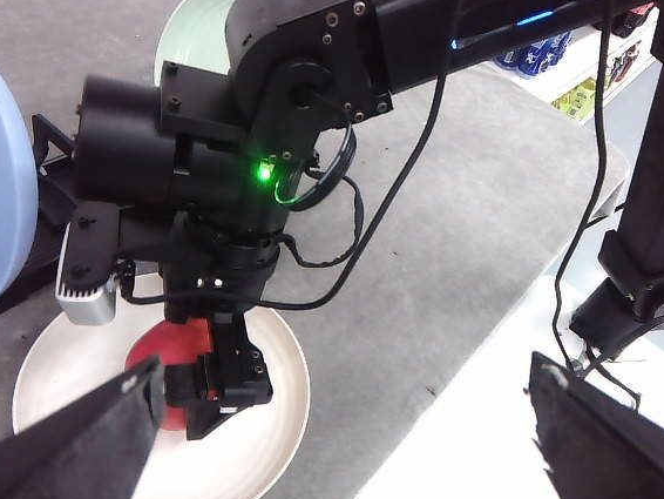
Relative to the camera, is the spot at pixel (610, 297) farther off than the spot at pixel (466, 45)? Yes or no?
yes
Which is further off, the spot at pixel (341, 350) or the spot at pixel (528, 18)?
the spot at pixel (341, 350)
Please estimate how far the spot at pixel (466, 45) lies from the spot at pixel (341, 350).
around 30.8 cm
Give me the range from the camera to the spot at pixel (329, 121).
around 25.0 cm
What is the depth value of the spot at pixel (74, 335)?
around 41.0 cm
Depth estimate for the spot at pixel (32, 474), please.
around 7.8 cm
